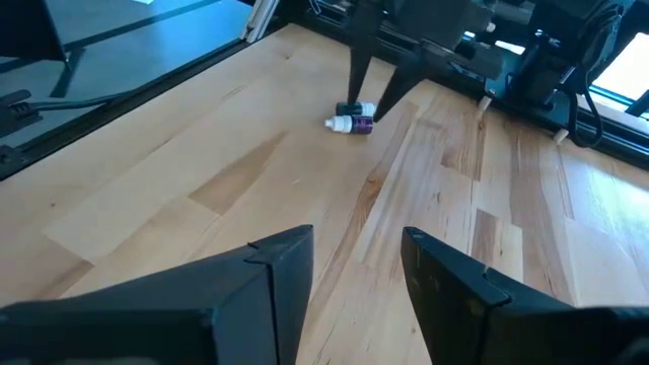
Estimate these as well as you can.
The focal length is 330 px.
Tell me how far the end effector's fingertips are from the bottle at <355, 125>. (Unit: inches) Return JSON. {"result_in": 9.2}
